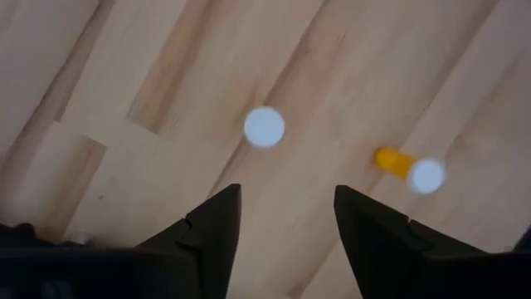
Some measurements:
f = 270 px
Lining the jaws up with the white-capped bottle at (264,127) requires a translation of 1.3 cm left and 0.9 cm up.
The white-capped bottle at (264,127) lies ahead of the gripper tips, along the gripper axis, by 8.1 cm.
